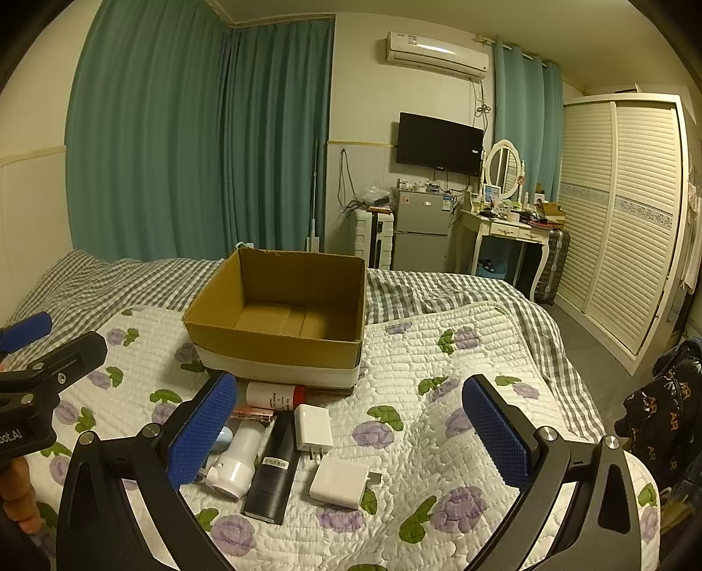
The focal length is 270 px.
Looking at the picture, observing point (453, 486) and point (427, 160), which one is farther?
point (427, 160)

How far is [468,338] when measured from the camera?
16.49 inches

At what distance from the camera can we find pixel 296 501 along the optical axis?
21.7 centimetres

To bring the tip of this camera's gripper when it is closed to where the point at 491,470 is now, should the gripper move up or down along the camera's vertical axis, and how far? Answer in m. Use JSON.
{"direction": "down", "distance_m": 0.108}

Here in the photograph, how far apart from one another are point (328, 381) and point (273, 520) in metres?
0.183

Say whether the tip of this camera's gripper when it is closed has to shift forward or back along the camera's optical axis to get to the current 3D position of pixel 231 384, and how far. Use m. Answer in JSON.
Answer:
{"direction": "back", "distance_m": 0.028}

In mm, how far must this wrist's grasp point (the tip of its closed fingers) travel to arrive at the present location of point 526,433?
86

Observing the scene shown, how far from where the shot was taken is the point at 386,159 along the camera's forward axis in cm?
200.1

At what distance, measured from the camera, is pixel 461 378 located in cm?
33.7

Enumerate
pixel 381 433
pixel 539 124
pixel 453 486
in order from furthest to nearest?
pixel 539 124 > pixel 381 433 > pixel 453 486

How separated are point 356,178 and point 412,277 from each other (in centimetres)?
168.9

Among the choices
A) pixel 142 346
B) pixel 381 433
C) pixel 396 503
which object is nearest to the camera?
pixel 396 503

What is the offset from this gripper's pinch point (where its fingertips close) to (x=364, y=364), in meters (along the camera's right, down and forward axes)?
(0.022, 0.068, 0.268)

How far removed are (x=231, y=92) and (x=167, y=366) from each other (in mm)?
2417

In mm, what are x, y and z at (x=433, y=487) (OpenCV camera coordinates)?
(76, 173, 191)

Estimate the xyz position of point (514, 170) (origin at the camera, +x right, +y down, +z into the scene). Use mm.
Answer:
(1453, -1098, 1877)

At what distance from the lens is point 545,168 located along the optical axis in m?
1.859

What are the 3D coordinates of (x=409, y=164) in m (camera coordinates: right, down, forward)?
(0.494, -1.069, 2.002)

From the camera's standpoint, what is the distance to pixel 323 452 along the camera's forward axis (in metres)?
0.273

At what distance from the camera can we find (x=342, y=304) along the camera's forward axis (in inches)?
19.02

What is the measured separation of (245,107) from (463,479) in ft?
8.604

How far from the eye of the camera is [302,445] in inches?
10.26

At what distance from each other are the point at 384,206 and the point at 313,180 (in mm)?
728

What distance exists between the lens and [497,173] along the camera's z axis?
1921 millimetres

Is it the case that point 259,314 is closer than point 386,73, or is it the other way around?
point 259,314

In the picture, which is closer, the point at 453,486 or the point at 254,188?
the point at 453,486

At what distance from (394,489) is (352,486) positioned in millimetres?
45
